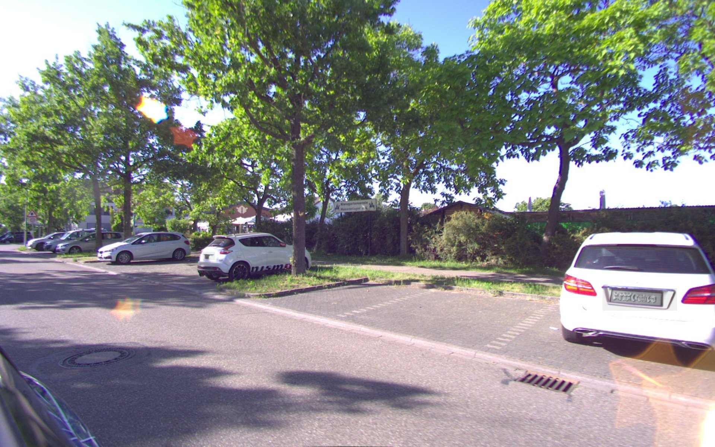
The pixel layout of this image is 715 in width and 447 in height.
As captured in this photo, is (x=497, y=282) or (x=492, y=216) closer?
(x=497, y=282)

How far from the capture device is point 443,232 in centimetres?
1736

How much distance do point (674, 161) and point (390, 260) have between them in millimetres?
11805

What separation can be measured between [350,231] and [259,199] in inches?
473

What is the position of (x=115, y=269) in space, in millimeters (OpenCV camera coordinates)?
(-10557, 2054, 16595)

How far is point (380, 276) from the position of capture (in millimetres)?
11884

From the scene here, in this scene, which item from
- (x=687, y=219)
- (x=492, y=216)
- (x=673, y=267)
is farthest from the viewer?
(x=492, y=216)

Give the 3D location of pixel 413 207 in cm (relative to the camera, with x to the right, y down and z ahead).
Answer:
(337, -81, 2046)

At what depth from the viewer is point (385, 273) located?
41.6 feet

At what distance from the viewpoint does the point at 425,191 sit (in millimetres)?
22796

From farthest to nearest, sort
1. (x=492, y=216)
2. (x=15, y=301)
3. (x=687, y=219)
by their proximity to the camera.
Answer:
(x=492, y=216)
(x=687, y=219)
(x=15, y=301)

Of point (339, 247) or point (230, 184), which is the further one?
point (230, 184)

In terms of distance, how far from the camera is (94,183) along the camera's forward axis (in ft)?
82.4

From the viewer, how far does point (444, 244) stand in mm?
16285

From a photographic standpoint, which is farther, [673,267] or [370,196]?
[370,196]

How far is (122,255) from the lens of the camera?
1832 centimetres

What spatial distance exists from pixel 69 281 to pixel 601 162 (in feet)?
73.0

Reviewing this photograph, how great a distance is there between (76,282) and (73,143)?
388 inches

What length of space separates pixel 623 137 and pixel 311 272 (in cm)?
1337

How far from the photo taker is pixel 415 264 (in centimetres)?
1539

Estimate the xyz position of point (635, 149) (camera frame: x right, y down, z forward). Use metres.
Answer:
(11.34, -2.82, 14.86)

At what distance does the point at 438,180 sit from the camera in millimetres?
22112

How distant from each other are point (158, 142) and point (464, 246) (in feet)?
61.1
